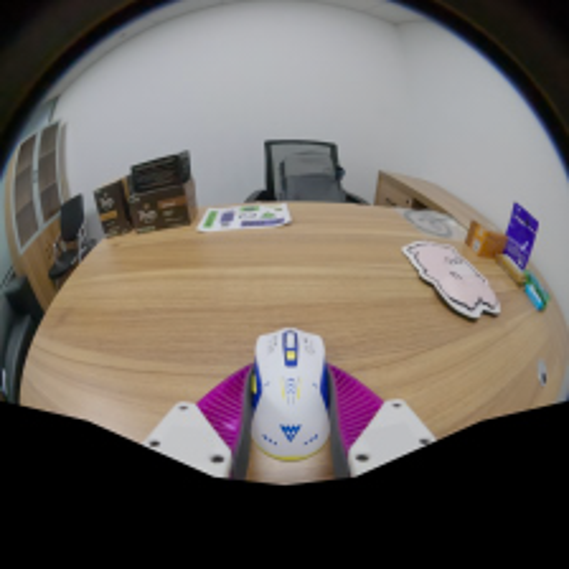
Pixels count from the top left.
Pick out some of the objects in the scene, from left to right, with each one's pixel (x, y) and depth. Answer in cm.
1. dark brown box: [110, 201]; 38.8 cm
2. dark brown box: [168, 207]; 41.9 cm
3. white sticker sheet: [252, 214]; 49.4 cm
4. black mesh office chair: [295, 168]; 103.1 cm
5. wooden cabinet: [389, 191]; 110.7 cm
6. pink cartoon mouse pad: [443, 267]; 33.3 cm

